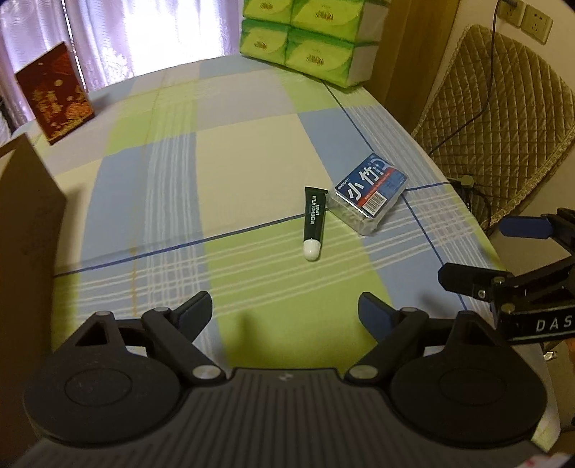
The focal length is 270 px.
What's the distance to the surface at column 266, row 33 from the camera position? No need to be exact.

41 centimetres.

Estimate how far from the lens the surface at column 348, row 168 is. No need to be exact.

32 centimetres.

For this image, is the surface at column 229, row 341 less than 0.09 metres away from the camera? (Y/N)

N.

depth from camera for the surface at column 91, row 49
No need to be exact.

76 centimetres.

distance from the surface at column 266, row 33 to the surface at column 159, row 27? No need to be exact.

91 centimetres.

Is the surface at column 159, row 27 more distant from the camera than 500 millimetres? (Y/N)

Y.

